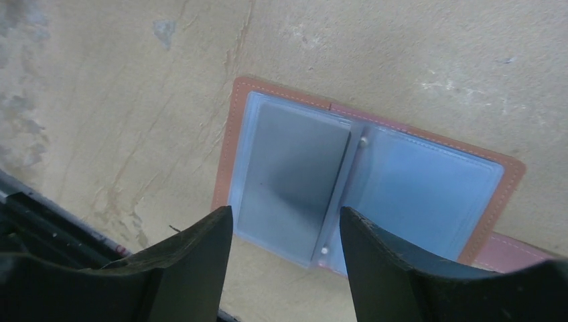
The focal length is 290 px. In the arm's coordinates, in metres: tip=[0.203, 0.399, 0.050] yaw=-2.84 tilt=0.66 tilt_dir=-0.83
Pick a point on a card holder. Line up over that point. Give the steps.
Card holder: pixel (316, 157)
Going straight down, the gripper lands at: (301, 198)
Gap right in the picture ≈ 0.008 m
Gap up in the picture ≈ 0.025 m
Picture right, in the arm's axes = (cos(yaw), sin(yaw)) = (cos(-2.84), sin(-2.84)) = (-0.955, -0.297)
Picture up, in the arm's axes = (-sin(yaw), cos(yaw)) = (0.297, -0.955)
Move = gap right × picture right + gap up × picture up = 0.008 × (-0.955, -0.297) + 0.025 × (0.297, -0.955) = (0.000, -0.026) m
Target = tip + move = (0.203, 0.399) + (0.000, -0.026) = (0.203, 0.373) m
Distance to move = √(0.000² + (-0.026)²) = 0.026 m
Lined up to begin with (within 0.02 m)? 0.026 ≥ 0.02, so no
